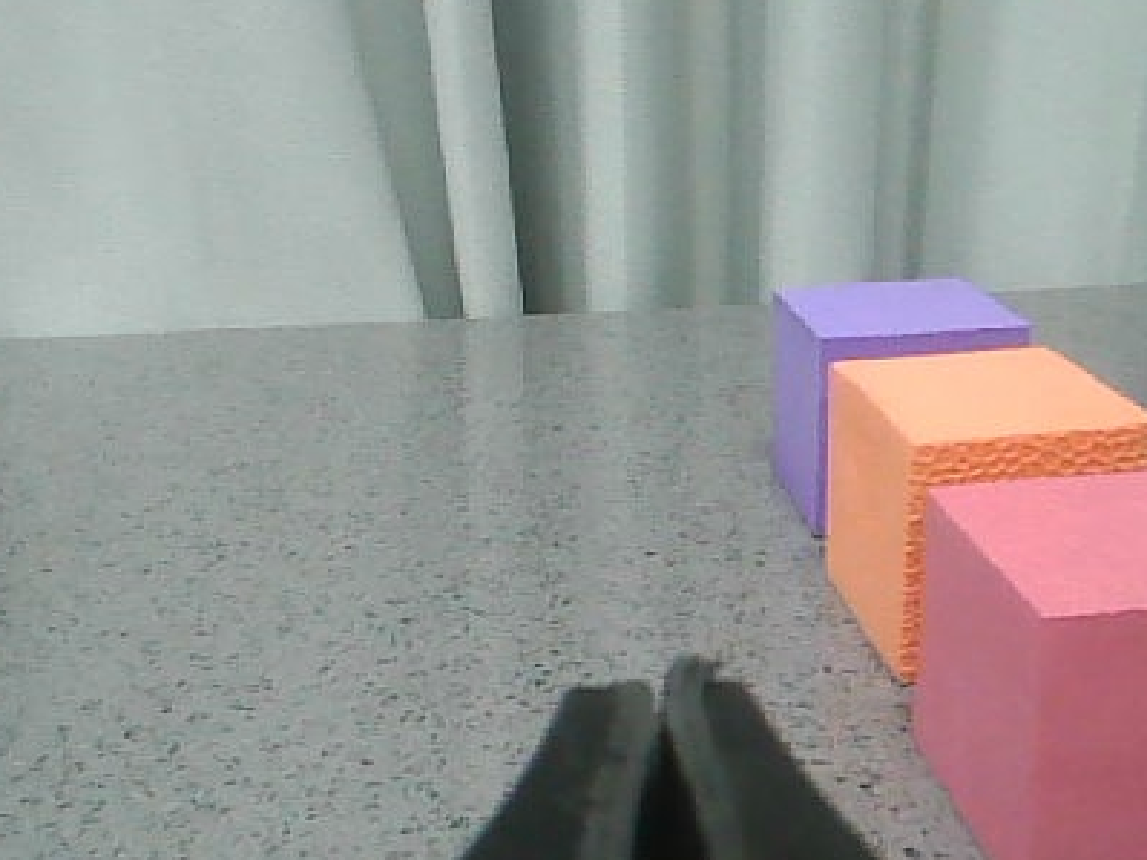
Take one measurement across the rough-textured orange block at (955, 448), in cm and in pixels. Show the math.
Physical span ~ 8.0 cm
Opposite edges: (828, 562), (1062, 353)
Apparent span = sqrt((1062 - 828)**2 + (562 - 353)**2) = 314 px
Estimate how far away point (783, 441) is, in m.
0.441
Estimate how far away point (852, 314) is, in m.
0.407
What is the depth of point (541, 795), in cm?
9.7
